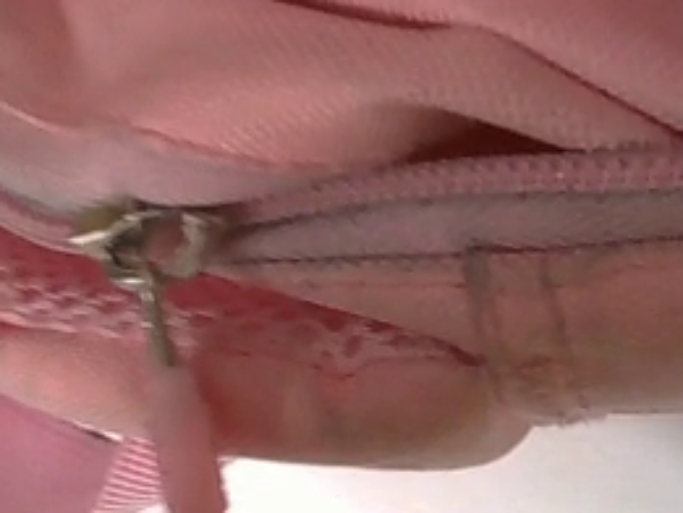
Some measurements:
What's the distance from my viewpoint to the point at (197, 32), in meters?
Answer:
Roughly 0.091 m.
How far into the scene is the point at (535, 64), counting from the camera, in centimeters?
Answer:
Roughly 8.6 cm.
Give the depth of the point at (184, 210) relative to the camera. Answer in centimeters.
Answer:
Roughly 9.6 cm.
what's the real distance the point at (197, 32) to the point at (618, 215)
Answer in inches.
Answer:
Roughly 1.5 in.
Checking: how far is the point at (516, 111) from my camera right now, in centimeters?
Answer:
Roughly 8.7 cm.
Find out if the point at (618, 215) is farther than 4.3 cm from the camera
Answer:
Yes.
